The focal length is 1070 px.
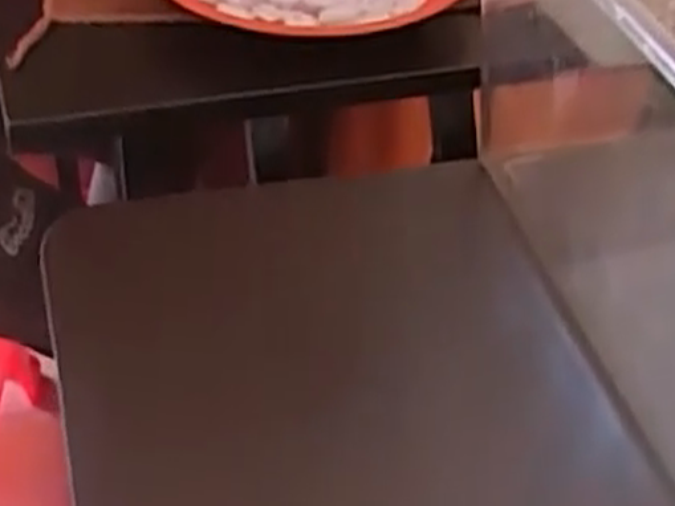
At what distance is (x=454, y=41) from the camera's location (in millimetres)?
594

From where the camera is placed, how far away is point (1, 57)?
0.55 m

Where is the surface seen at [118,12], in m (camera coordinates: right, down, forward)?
(-0.123, -0.134, 0.602)

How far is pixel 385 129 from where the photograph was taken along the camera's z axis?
0.61 m

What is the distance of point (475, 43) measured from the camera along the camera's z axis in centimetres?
57.6

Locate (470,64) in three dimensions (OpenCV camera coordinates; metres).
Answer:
(0.070, -0.100, 0.581)

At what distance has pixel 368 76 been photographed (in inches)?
22.31

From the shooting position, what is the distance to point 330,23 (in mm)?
605

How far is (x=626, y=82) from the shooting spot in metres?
0.64

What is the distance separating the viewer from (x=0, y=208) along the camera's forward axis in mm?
808

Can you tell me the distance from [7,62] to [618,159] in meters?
0.32

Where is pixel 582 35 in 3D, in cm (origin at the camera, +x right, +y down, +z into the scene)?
(14.7, -13.1, 66.2)

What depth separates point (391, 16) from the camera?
60.7cm
